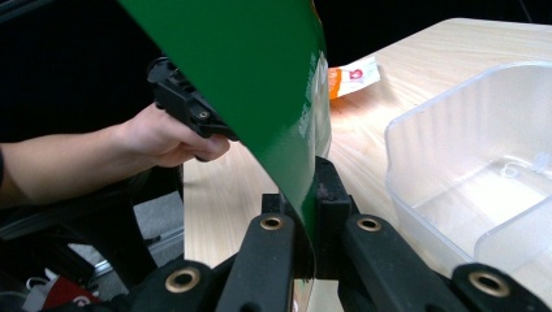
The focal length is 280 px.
<question>Need depth of the point at (229,35) from the camera. (in centimetres) Tell me briefly.</question>
<answer>Roughly 5.0 cm.</answer>
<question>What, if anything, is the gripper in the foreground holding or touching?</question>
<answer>The gripper is holding a glossy green item that appears to be a package or a sheet.</answer>
<question>Looking at this photo, what's the depth of the point at (534,268), in centimetres? Tell me briefly.</question>
<answer>18.8 cm, roughly.</answer>
<question>How far from the camera would you say the point at (323,169) is, in centimetres? Tell me briefly.</question>
<answer>It's about 9.4 cm away.</answer>
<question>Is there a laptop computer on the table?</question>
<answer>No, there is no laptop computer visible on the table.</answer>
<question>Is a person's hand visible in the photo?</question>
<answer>Yes, a person's hand is visible on the left side of the photo.</answer>
